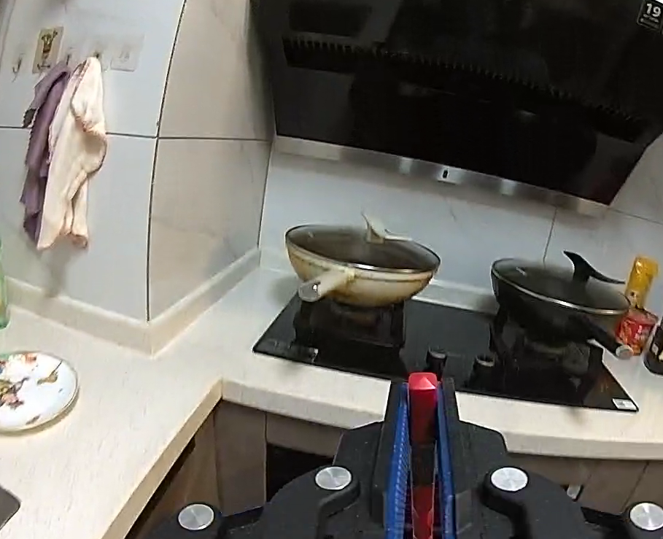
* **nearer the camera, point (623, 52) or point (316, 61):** point (623, 52)
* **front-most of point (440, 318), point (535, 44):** point (535, 44)
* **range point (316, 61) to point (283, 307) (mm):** 550
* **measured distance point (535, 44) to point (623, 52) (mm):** 174
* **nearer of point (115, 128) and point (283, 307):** point (115, 128)
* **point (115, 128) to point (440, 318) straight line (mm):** 820
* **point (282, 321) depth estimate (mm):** 926
